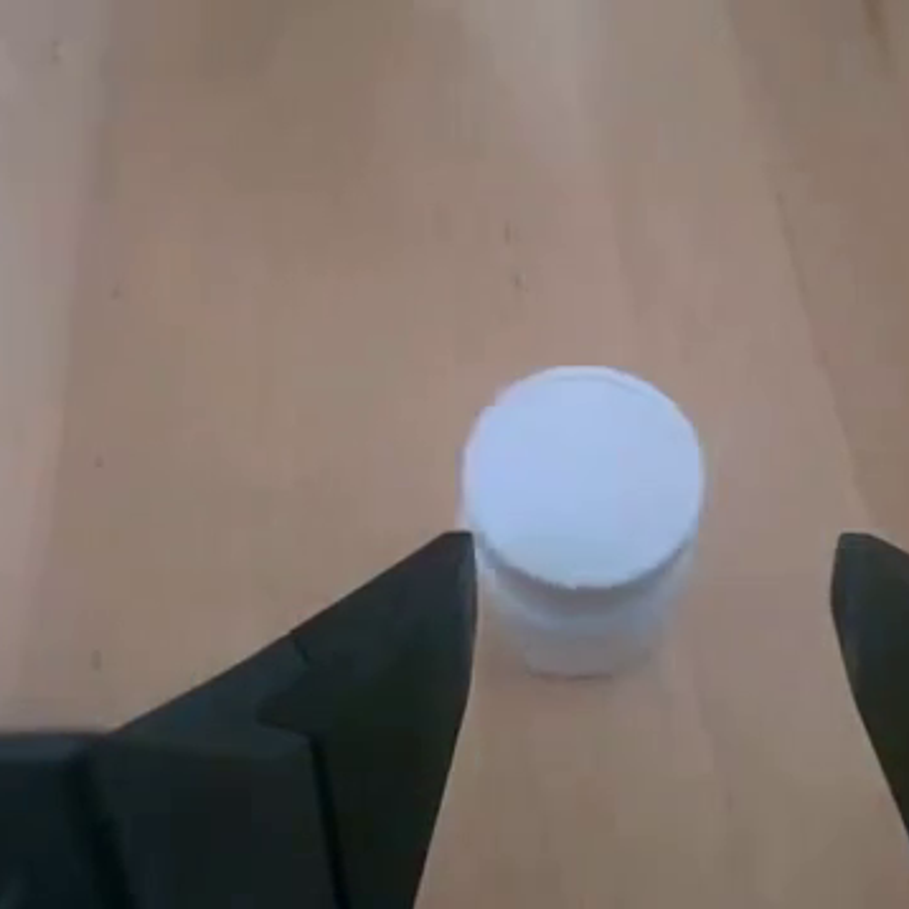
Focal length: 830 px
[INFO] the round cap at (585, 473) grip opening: 3.5 cm.
